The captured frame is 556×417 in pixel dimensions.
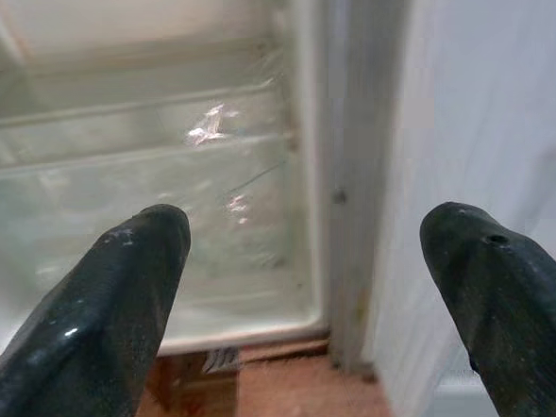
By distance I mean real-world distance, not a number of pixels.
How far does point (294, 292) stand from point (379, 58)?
393 mm

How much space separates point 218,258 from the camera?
1.751 feet

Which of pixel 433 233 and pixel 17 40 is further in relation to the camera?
pixel 17 40

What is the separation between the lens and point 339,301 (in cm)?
36.5

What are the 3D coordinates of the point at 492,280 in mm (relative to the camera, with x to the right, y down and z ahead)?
(40, 14, 71)

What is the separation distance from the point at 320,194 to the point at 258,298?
266mm

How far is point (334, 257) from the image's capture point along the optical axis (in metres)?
0.33

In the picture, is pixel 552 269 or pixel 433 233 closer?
pixel 552 269

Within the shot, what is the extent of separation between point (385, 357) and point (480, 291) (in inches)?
12.88

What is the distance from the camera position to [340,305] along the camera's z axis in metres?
0.37

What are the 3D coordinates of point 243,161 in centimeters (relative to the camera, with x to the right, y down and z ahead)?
(-3.8, -5.0, 41.6)

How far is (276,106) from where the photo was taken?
1.427 ft

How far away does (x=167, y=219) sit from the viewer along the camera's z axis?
9.1 cm

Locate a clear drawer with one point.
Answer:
[133, 184]

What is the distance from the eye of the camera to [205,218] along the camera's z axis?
47.3cm

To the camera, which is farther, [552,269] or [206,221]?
[206,221]

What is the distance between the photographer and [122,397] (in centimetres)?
6.6

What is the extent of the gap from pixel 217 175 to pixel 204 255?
0.14 m
